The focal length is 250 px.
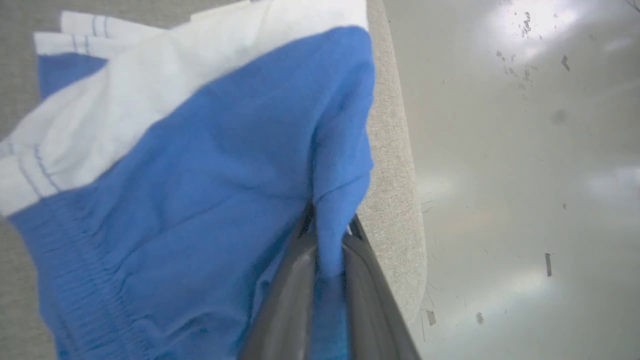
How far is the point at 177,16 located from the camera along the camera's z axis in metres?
0.133
